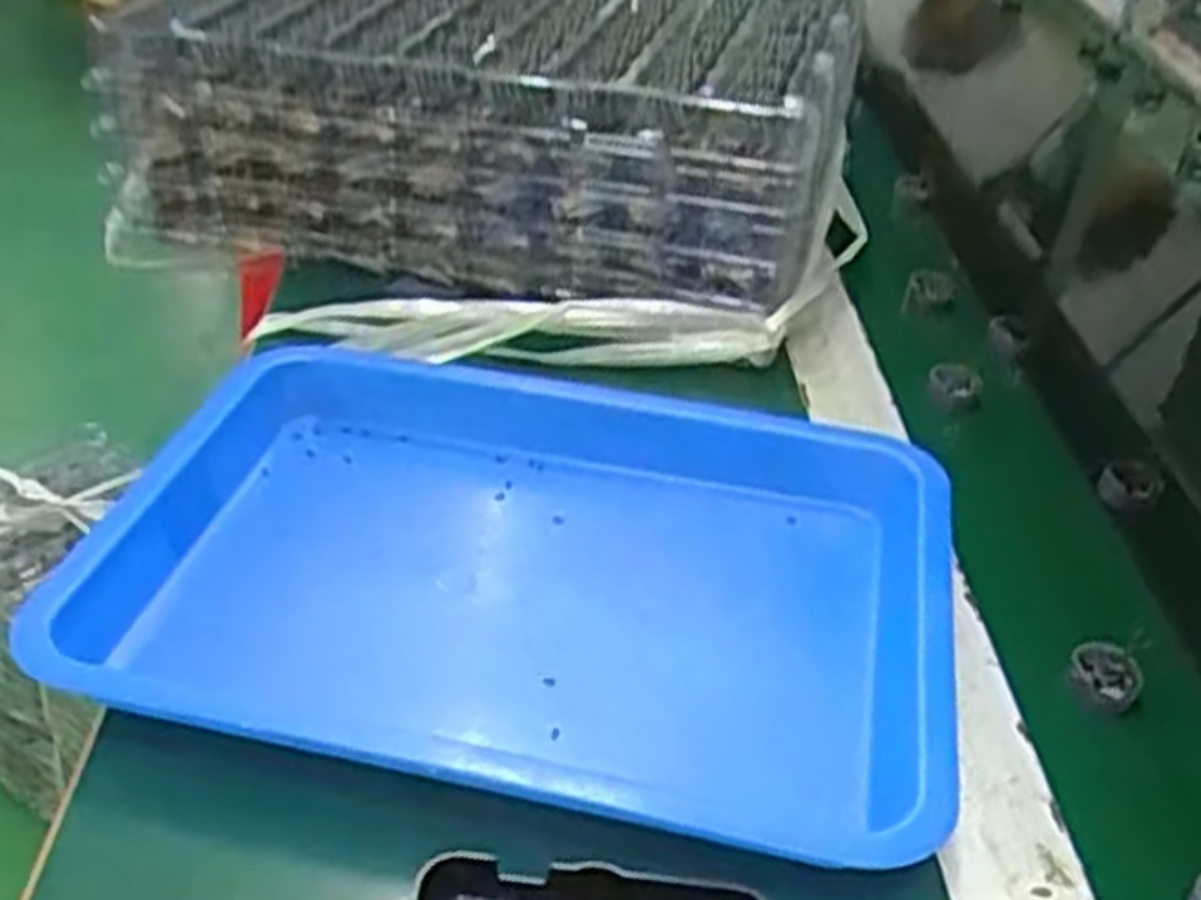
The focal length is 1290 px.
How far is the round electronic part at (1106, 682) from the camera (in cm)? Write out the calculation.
Endpoints: (1108, 641), (1108, 713)
True size ≈ 2.9 cm
Size in the image = 713 - 641 = 72 px
Distance from the camera = focal length · true size / size in the image = 1290 · 2.9 / 72 = 52.0 cm
